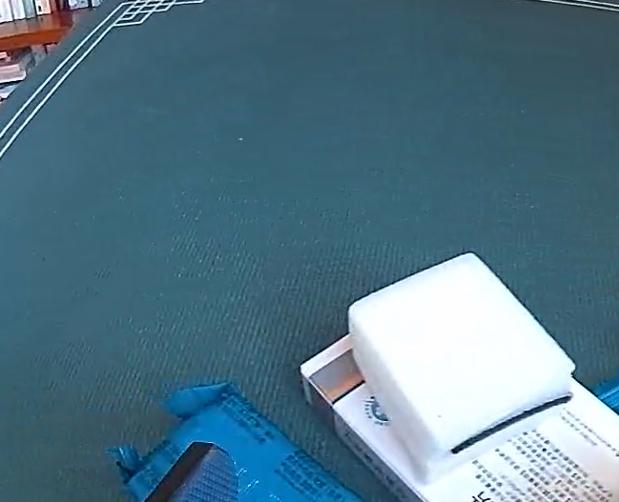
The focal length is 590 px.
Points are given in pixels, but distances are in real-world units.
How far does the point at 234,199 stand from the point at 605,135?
20.0cm

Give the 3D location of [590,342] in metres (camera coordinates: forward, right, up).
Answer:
(0.199, 0.104, -0.035)

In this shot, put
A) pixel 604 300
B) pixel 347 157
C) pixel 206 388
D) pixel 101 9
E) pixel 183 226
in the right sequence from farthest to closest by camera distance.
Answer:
1. pixel 101 9
2. pixel 347 157
3. pixel 183 226
4. pixel 604 300
5. pixel 206 388

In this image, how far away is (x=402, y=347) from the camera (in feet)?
0.502

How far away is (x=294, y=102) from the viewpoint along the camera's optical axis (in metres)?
0.331

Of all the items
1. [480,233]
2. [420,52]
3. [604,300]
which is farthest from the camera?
[420,52]

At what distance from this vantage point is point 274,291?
9.24 inches

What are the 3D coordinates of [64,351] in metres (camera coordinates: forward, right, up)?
(0.225, -0.103, -0.038)

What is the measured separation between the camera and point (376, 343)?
0.511ft

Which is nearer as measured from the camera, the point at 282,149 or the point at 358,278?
the point at 358,278

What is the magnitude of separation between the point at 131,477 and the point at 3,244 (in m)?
0.169

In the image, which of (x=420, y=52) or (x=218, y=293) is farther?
(x=420, y=52)

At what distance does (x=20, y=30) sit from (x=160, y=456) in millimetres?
1031

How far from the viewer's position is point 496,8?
409 mm

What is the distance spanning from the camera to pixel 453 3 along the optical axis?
1.367 ft

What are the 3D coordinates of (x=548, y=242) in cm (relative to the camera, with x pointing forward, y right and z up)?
(23.8, 10.2, 0.4)

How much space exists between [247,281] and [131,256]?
0.059 metres

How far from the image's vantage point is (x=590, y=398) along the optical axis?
0.162 metres

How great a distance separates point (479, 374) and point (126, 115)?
0.907 ft

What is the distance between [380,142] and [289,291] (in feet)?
0.341

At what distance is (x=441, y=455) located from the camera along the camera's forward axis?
13.9cm

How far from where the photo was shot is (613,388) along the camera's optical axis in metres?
0.176

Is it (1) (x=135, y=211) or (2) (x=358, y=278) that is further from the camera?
(1) (x=135, y=211)
